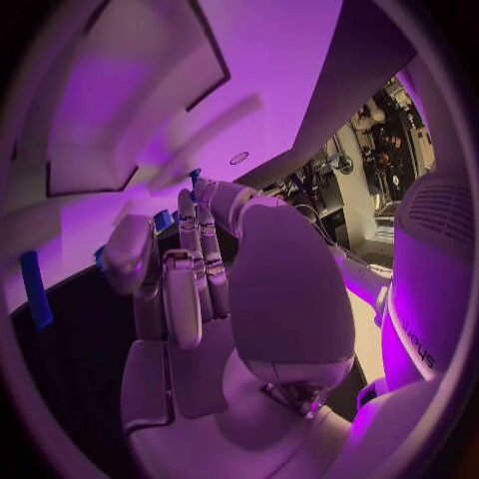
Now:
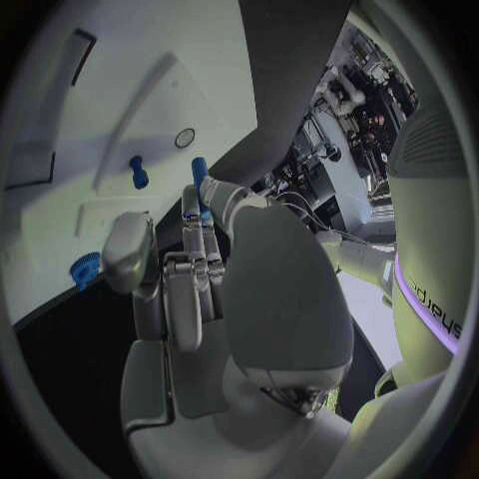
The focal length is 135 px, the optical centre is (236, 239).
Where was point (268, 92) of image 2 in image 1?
[311, 125]
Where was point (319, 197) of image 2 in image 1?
[328, 206]
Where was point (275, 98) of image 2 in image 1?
[314, 129]
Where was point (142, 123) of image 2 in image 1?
[213, 145]
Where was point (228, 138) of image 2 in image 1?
[267, 156]
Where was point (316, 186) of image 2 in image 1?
[326, 195]
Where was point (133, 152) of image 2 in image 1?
[195, 166]
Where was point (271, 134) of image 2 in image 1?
[300, 152]
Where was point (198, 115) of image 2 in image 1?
[255, 141]
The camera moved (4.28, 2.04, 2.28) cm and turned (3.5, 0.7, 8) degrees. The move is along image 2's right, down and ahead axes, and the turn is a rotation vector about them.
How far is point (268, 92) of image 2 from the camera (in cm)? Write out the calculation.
Match in image 1: (311, 125)
Lens distortion: too large to triangulate
Depth by eye ≈ 13.2 cm
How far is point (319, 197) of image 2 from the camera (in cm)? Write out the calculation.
Match in image 1: (328, 206)
Lens distortion: too large to triangulate
Depth by eye ≈ 123.4 cm
